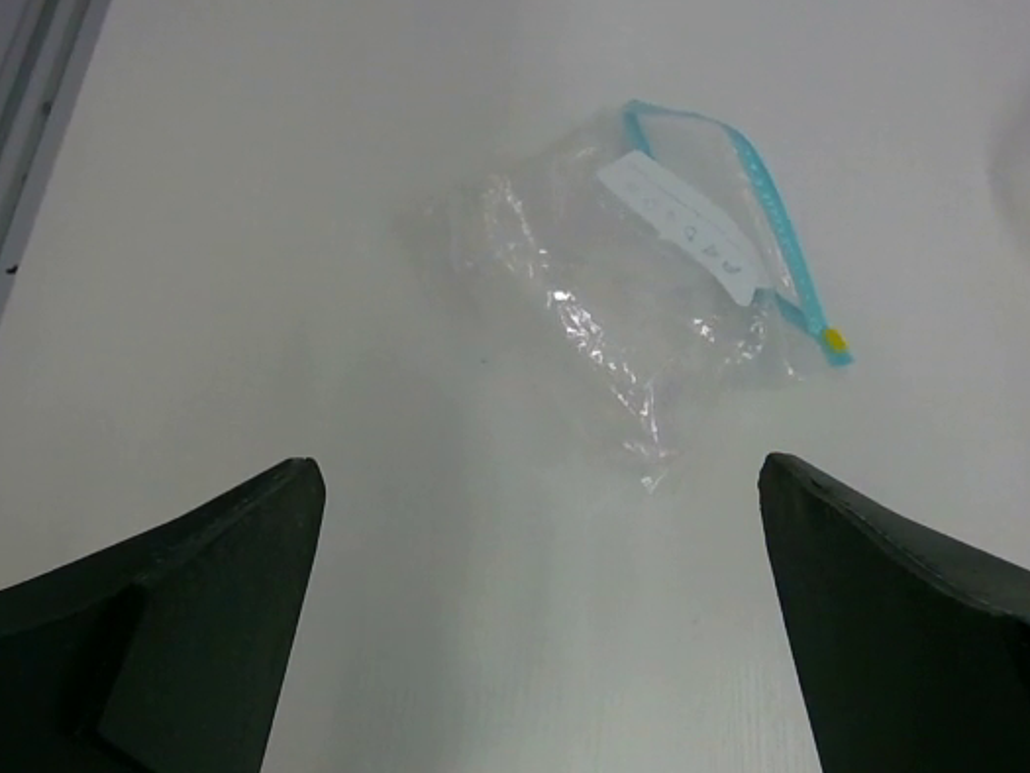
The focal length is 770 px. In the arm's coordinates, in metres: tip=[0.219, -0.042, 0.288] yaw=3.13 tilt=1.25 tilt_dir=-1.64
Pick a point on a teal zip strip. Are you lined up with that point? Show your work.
Teal zip strip: at (809, 318)
Spot straight below the gripper: (465, 605)
Error right in the picture ~ 0.204 m
Error up in the picture ~ 0.170 m
Picture right, in the arm's axes = (cos(yaw), sin(yaw)) = (cos(3.13), sin(3.13)) = (-1.000, 0.012)
Picture up, in the arm's axes = (-sin(yaw), cos(yaw)) = (-0.012, -1.000)
Move = error right * picture right + error up * picture up = 0.204 * (-1.000, 0.012) + 0.170 * (-0.012, -1.000) = (-0.206, -0.168) m
Goal = tip + move = (0.219, -0.042) + (-0.206, -0.168) = (0.013, -0.210) m
Length of the move = sqrt((-0.206)**2 + (-0.168)**2) = 0.266 m
Lined up (within 0.02 m)? 0.266 >= 0.02, so no
